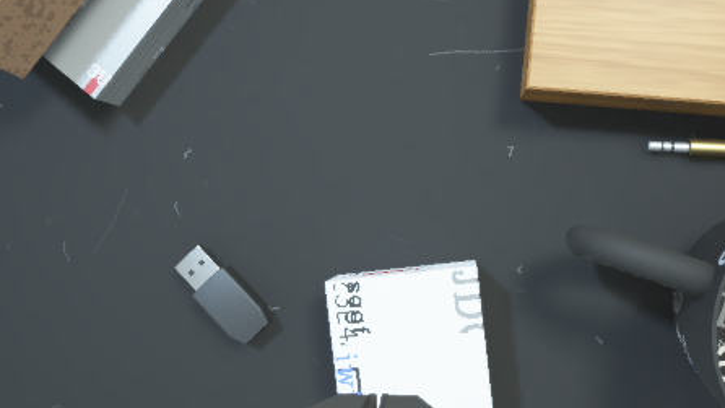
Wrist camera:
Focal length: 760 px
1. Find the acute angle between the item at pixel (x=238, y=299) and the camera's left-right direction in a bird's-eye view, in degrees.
47
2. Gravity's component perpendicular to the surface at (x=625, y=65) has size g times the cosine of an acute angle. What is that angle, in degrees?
0
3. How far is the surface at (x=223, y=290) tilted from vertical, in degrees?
90
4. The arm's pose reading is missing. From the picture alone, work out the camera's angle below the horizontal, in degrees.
83
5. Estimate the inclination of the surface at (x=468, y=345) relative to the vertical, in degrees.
90
